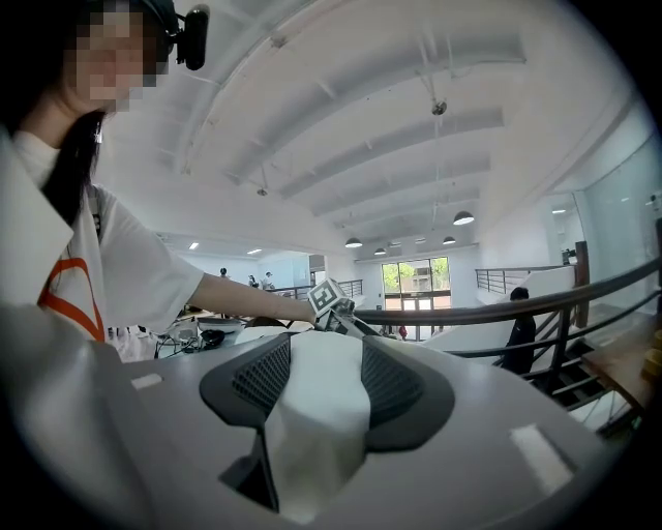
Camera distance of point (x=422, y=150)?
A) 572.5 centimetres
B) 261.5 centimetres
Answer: B
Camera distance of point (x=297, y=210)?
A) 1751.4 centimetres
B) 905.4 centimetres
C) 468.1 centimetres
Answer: C
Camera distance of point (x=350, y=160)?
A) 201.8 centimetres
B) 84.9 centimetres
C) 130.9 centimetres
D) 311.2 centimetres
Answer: D
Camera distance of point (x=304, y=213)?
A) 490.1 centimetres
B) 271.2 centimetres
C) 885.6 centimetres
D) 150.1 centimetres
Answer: A
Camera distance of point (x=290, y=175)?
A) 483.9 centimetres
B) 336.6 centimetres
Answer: B
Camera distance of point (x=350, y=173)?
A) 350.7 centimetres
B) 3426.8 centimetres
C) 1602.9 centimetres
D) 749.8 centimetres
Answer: A
